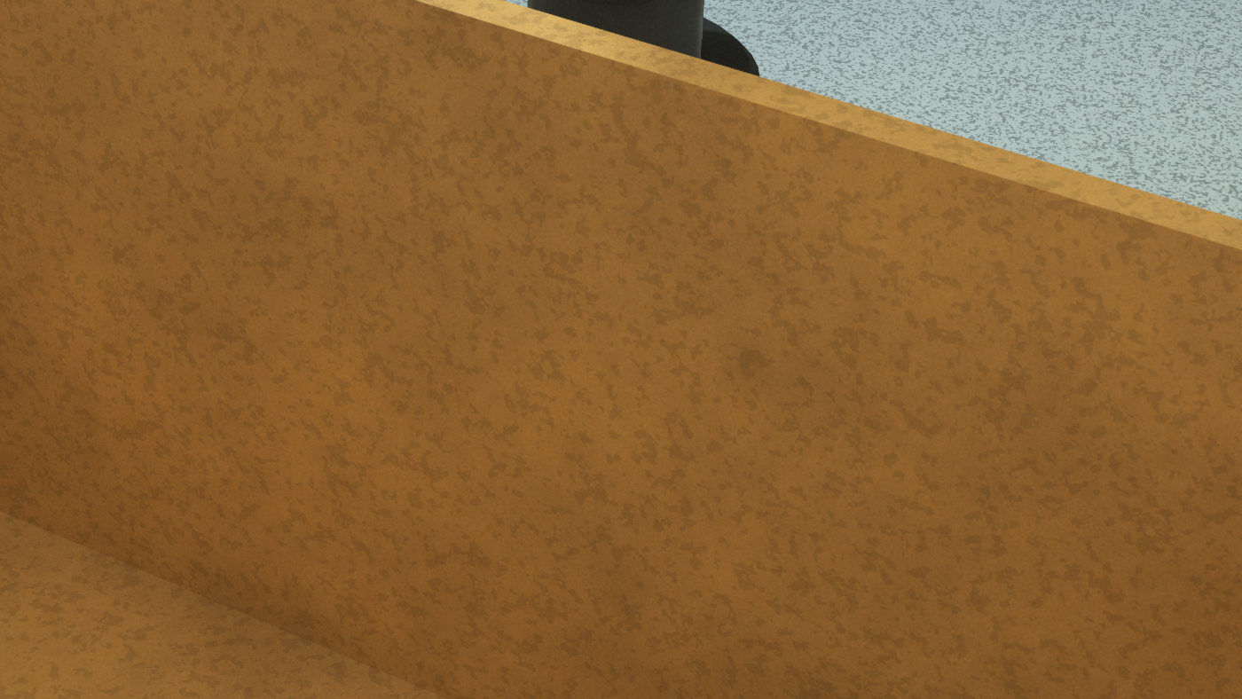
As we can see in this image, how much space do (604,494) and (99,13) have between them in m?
0.179

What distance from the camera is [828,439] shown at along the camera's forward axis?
0.610m

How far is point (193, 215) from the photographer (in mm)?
680

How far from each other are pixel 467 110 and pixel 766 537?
128 mm

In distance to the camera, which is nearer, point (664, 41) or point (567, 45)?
point (567, 45)

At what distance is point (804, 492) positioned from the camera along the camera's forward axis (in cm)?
62.2

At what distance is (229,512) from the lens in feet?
2.406

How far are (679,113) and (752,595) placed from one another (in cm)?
13.3

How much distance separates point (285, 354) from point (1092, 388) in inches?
9.04

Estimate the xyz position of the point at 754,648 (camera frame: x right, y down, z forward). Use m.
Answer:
(0.034, 0.076, 0.657)

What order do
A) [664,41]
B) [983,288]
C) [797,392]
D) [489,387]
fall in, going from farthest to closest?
1. [664,41]
2. [489,387]
3. [797,392]
4. [983,288]

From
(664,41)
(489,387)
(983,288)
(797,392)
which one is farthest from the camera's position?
(664,41)

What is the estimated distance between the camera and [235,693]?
0.725 m

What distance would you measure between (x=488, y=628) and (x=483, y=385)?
81 millimetres

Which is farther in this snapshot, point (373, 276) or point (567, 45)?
point (373, 276)

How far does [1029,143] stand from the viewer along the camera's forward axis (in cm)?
100.4

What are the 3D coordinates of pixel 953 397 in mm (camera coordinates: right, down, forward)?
(76, 11, 586)

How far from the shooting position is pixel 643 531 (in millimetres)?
656

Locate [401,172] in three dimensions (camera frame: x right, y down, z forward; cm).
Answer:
(-5.4, -4.4, 63.6)

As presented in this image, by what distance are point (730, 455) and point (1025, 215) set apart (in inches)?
4.37

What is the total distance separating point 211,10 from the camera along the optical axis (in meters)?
0.640

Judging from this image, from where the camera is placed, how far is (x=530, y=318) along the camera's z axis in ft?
2.094
